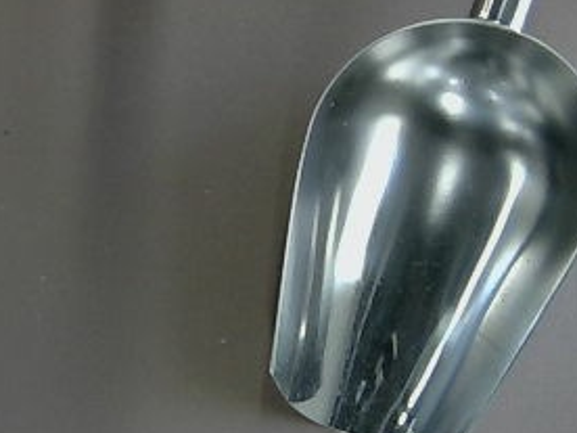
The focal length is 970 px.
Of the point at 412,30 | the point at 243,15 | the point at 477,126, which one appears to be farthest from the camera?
the point at 243,15

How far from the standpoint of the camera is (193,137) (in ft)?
1.174

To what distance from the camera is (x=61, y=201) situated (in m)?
0.350

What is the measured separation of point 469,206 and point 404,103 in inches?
1.66

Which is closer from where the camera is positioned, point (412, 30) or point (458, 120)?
point (412, 30)

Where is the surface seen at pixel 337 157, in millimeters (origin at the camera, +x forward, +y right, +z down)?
(329, 16, -20)

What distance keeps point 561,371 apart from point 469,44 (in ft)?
0.409

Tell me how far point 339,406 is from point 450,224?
74 mm

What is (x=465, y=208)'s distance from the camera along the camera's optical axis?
0.344 meters

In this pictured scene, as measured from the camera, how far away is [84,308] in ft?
1.143

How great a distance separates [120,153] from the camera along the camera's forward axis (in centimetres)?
35.4

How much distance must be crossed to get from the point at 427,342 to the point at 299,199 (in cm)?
6.6

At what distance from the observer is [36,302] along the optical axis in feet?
1.137

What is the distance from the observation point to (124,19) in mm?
358

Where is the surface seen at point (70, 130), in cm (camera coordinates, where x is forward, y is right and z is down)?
(35.3, -8.1, -3.2)

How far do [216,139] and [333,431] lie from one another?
113 mm

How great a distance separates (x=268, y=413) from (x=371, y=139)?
10.5cm

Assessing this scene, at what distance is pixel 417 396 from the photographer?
13.42 inches

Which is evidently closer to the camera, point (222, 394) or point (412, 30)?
point (412, 30)

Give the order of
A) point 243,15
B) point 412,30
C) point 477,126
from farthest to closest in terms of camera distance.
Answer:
point 243,15 → point 477,126 → point 412,30

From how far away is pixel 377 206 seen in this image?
339mm

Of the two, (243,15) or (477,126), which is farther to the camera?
(243,15)

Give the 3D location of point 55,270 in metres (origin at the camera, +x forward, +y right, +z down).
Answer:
(0.348, -0.085, 0.020)
